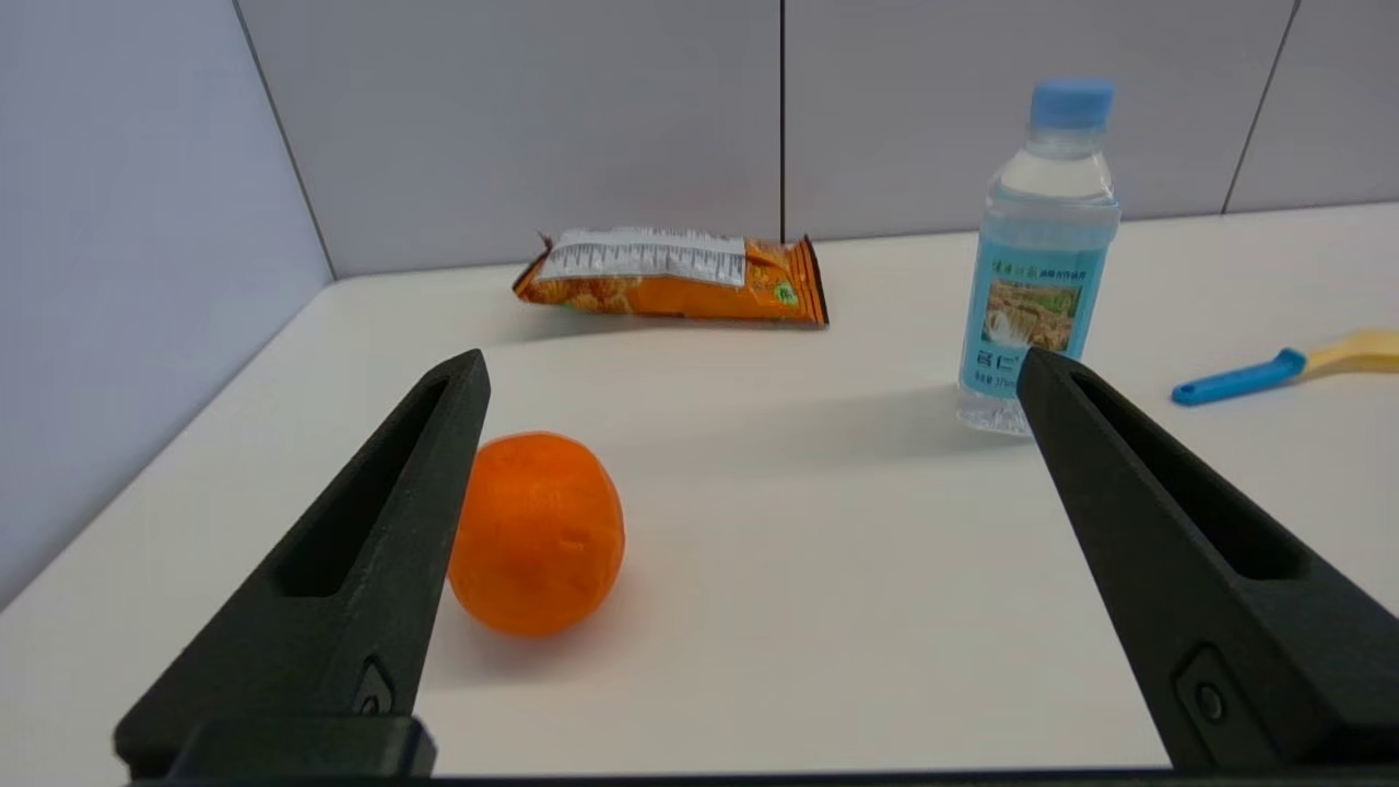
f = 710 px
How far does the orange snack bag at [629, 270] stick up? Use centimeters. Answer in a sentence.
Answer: Its top is 5.6 cm up.
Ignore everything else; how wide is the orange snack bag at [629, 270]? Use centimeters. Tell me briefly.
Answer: Probably around 6.2 cm.
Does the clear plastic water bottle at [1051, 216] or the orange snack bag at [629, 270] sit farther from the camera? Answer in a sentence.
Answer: The orange snack bag, it's more distant.
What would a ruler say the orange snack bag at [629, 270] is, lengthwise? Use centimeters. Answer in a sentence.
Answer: It's about 21.2 cm long.
